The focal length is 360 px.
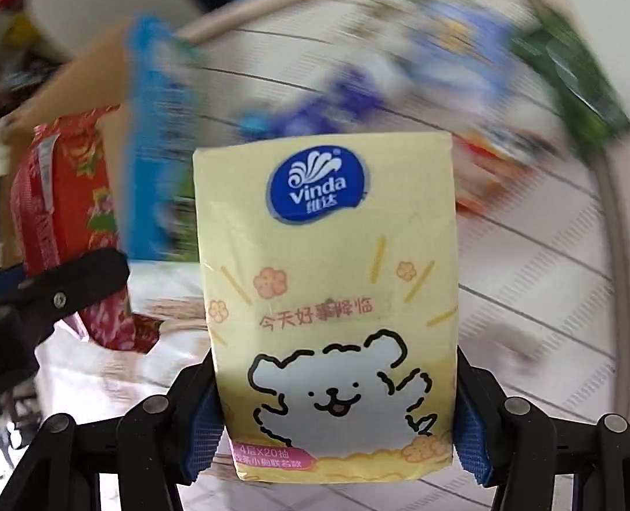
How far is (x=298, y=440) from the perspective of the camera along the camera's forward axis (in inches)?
3.55

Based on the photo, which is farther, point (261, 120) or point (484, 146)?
point (261, 120)

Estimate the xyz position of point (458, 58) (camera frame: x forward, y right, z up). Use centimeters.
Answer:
(23.9, 11.4, 15.8)

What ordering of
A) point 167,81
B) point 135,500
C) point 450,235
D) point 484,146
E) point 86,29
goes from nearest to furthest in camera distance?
point 135,500, point 450,235, point 484,146, point 167,81, point 86,29

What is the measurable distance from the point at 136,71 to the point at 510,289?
33.4cm

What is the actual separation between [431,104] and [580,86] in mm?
121

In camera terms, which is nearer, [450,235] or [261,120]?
[450,235]

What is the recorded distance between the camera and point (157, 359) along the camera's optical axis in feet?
1.113

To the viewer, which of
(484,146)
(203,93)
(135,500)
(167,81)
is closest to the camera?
(135,500)

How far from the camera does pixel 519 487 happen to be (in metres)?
0.049

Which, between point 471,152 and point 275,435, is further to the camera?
point 471,152

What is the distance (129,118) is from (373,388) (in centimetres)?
25.8

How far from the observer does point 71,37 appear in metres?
0.639

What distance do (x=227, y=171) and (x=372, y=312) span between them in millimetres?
48

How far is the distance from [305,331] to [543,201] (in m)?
0.216

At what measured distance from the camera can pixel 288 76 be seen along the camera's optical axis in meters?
0.295

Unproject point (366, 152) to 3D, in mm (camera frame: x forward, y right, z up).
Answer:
(79, 12, 24)

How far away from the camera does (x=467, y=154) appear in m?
0.237

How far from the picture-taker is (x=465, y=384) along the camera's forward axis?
8.6cm

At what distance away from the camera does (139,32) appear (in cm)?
23.9

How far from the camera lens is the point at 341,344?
3.36 inches

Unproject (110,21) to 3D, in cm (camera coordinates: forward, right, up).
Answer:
(64.1, -52.1, 57.1)

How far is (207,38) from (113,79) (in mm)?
127
